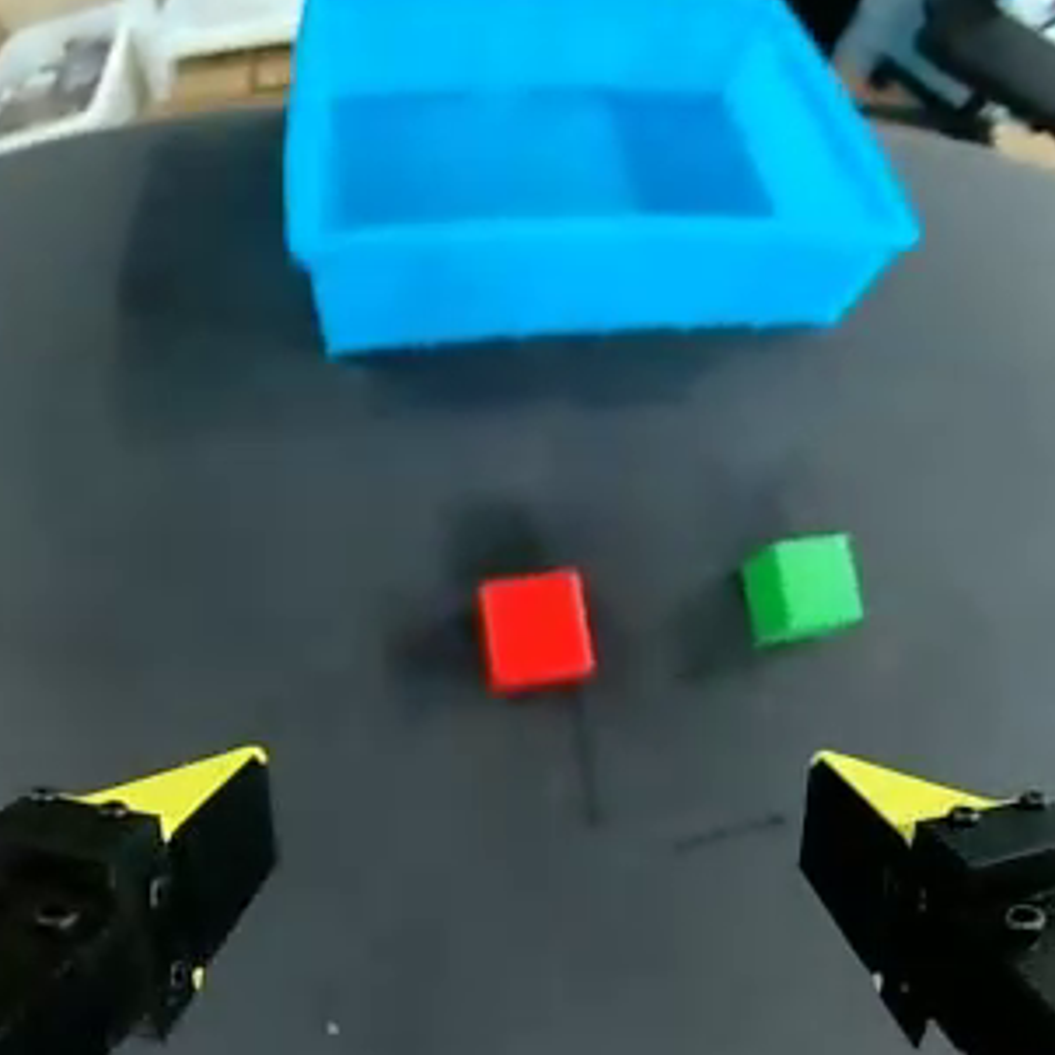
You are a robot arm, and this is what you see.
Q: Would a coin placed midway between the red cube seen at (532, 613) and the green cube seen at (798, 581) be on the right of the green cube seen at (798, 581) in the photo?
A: No.
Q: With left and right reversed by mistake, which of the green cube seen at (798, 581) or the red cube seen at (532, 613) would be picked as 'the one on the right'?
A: The red cube.
